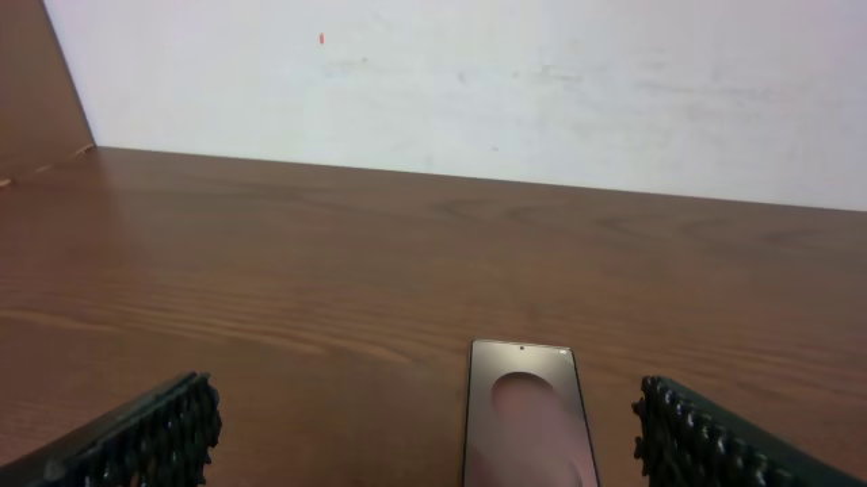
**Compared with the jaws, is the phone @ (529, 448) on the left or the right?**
right

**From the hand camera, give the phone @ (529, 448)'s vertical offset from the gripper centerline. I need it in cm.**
down: 15.6

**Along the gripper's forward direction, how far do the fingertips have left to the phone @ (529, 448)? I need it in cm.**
11.3

